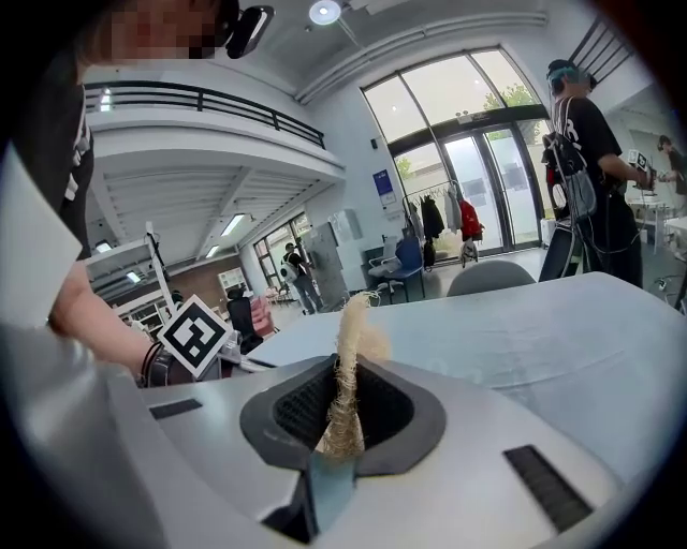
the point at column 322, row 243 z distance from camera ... 355.5 cm
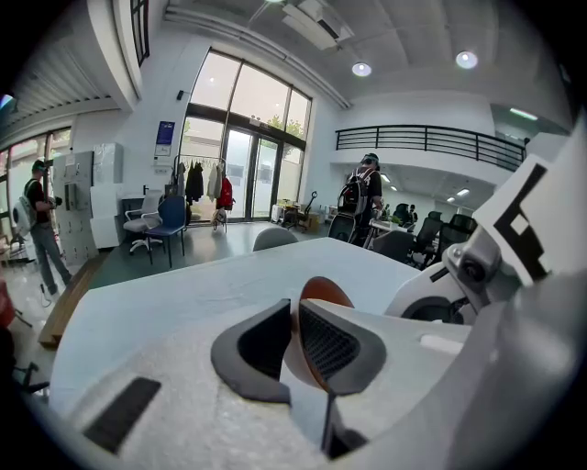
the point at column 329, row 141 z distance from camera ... 436.5 cm
